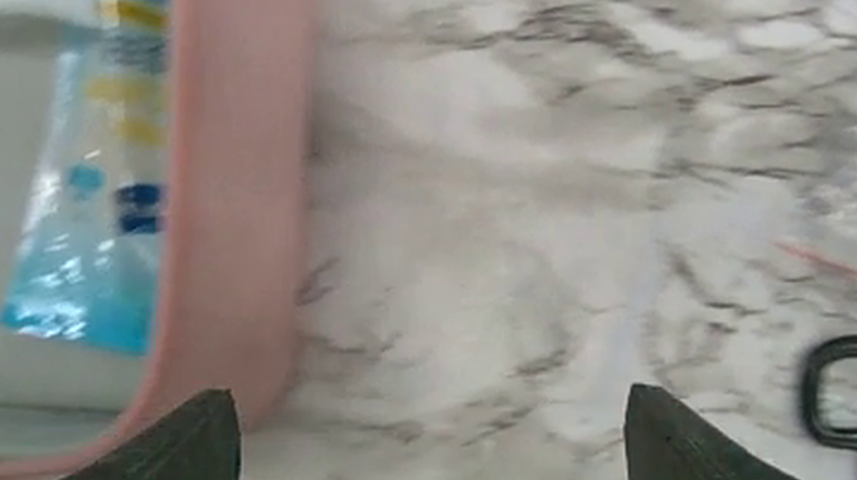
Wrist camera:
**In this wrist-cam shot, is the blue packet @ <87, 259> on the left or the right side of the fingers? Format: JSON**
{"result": "left"}

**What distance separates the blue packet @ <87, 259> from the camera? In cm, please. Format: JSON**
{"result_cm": 30.1}

